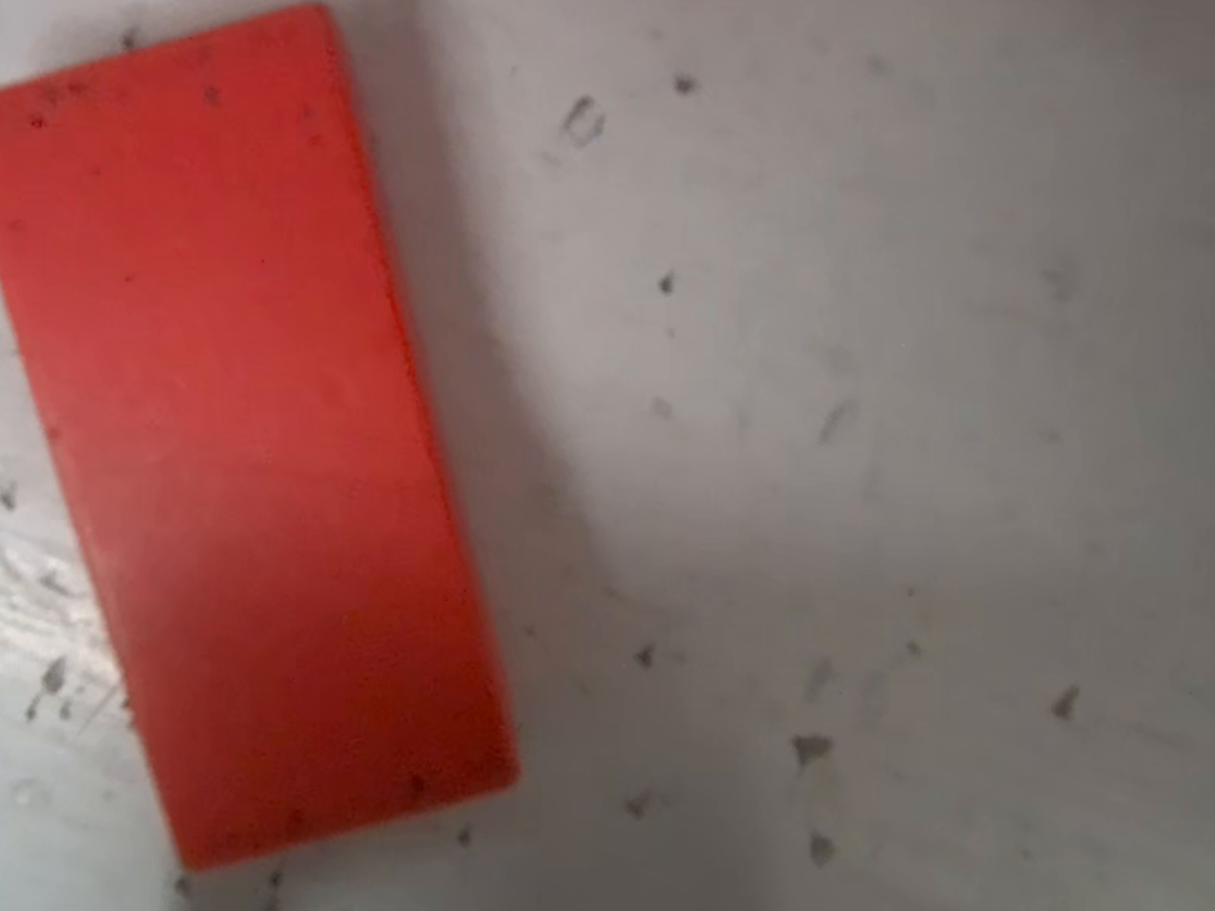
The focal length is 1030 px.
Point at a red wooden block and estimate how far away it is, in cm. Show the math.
Pixel: (171, 175)
Opposite edges: (63, 489), (420, 393)
Size in the image = sqrt((420 - 63)^2 + (489 - 393)^2) = 370 px
Real size: about 2.9 cm
Depth = focal length * real size / size in the image = 1030 * 2.9 / 370 = 8.1 cm
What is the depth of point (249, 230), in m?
0.08
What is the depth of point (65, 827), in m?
0.10
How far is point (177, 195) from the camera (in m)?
0.08
